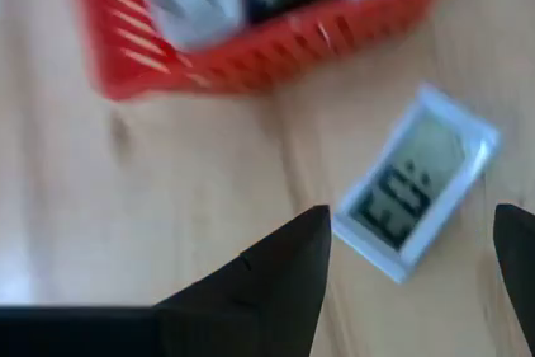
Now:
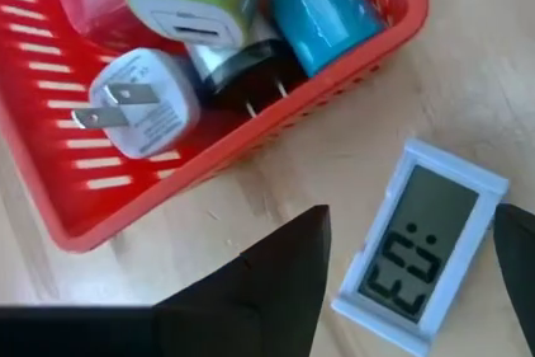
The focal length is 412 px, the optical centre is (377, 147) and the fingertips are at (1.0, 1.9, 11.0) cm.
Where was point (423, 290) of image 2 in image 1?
[409, 222]
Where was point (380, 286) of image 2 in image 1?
[371, 214]
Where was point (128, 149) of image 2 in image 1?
[172, 35]
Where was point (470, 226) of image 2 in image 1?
[462, 172]
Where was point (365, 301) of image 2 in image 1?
[356, 225]
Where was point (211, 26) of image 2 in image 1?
out of view
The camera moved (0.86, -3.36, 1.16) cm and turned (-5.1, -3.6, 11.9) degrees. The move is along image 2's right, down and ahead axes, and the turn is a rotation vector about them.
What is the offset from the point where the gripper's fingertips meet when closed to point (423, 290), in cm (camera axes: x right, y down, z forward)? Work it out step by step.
In image 1: (409, 222)
Lens distortion: small
With the camera's turn undone = (409, 222) rotated by (5.1, 3.6, -11.9) degrees = (446, 174)
Disparity in y = 174 - 290 = -116 px
Pixels from centre = 174 - 147 = 27 px
Depth = (focal length * move down - pixels from centre * move ahead) / disparity = (412 * (-3.36) - 27 * 1.16) / (-116) = (-1384.32 - 31.32) / (-116) = -1415.64 / (-116) = 12.2 cm
Right of the camera = (x - centre x) * depth / focal length = (423 - 377) * 12.2 / 412 = 1.4 cm
Down from the camera = (y - centre y) * depth / focal length = (290 - 147) * 12.2 / 412 = 4.2 cm
From the fingertips = (right, down, depth) - fingertips = (1.4, 4.2, 12.2) - (1.0, 1.9, 11.0) = (0.4, 2.3, 1.2) cm
Would the fingertips close on that exact spot? no
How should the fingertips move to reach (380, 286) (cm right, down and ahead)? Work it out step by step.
In image 1: (371, 214)
Lens distortion: small
With the camera's turn undone = (371, 214) rotated by (5.1, 3.6, -11.9) degrees = (407, 174)
Disparity in y = 174 - 286 = -112 px
Pixels from centre = 174 - 147 = 27 px
Depth = (focal length * move down - pixels from centre * move ahead) / disparity = (412 * (-3.36) - 27 * 1.16) / (-112) = (-1384.32 - 31.32) / (-112) = -1415.64 / (-112) = 12.6 cm
Right of the camera = (x - centre x) * depth / focal length = (380 - 377) * 12.6 / 412 = 0.1 cm
Down from the camera = (y - centre y) * depth / focal length = (286 - 147) * 12.6 / 412 = 4.3 cm
From the fingertips = (right, down, depth) - fingertips = (0.1, 4.3, 12.6) - (1.0, 1.9, 11.0) = (-0.9, 2.4, 1.6) cm
Would the fingertips close on that exact spot? no
